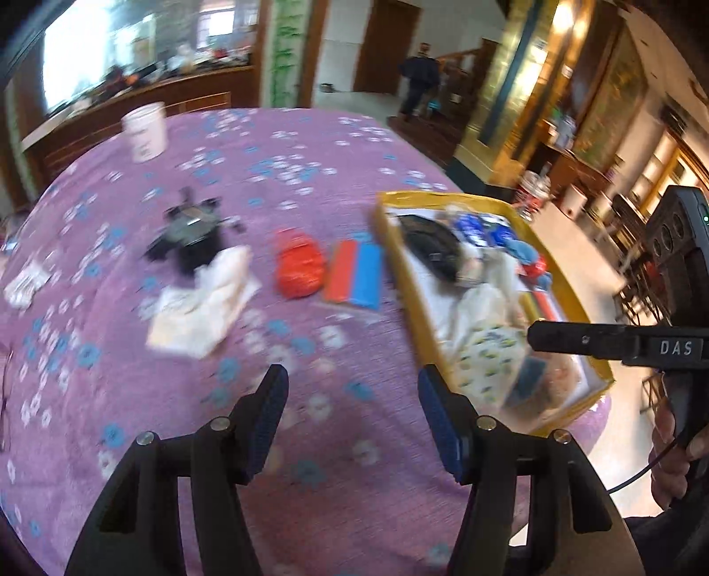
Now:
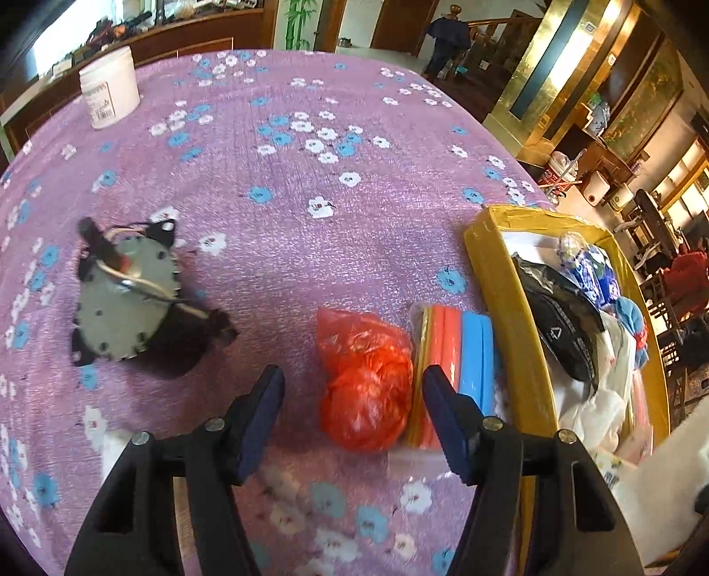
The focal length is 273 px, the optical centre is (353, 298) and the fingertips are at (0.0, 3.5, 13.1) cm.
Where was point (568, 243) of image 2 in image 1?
[451, 209]
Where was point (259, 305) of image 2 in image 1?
[252, 246]
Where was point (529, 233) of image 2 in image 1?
[422, 209]
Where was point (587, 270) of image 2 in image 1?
[473, 225]
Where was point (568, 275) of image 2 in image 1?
[451, 227]
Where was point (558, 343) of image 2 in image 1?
[440, 263]
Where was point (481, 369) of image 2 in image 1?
[371, 271]
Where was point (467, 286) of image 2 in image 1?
[373, 239]
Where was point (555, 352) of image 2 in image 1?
[440, 269]
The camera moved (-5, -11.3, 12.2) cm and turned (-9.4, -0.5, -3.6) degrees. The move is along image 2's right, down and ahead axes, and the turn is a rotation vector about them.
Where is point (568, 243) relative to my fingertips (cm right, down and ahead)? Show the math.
Match in image 1: (451, 209)
Lens distortion: too large to triangulate
Estimated depth ≈ 18.4 cm
Right of the camera ≈ 19.2 cm
Down from the camera ≈ -4.8 cm
From the fingertips = (right, down, depth) - fingertips = (19.2, -4.8, 18.4) - (0.0, 3.5, 13.1) = (19.2, -8.3, 5.3) cm
If I closed now, would that point be between the fingertips? no
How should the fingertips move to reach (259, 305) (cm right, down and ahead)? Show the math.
Match in image 1: (252, 246)
Lens distortion: small
Corrected for the turn = (252, 246) rotated by (9.4, 0.5, 3.6) degrees = (255, 191)
Shift in y = 191 - 305 = -114 px
Pixels from centre = 191 - 298 = -107 px
Depth = (focal length · move down - pixels from centre · move ahead) / shift = (273 · (-11.3) - (-107) · 12.2) / (-114) = (-3084.9 - (-1305.4)) / (-114) = -1779.5 / (-114) = 15.6 cm
Right of the camera ≈ -5.6 cm
Down from the camera ≈ 0.4 cm
From the fingertips = (right, down, depth) - fingertips = (-5.6, 0.4, 15.6) - (0.0, 3.5, 13.1) = (-5.6, -3.1, 2.5) cm
If I closed now, would that point be between the fingertips? no
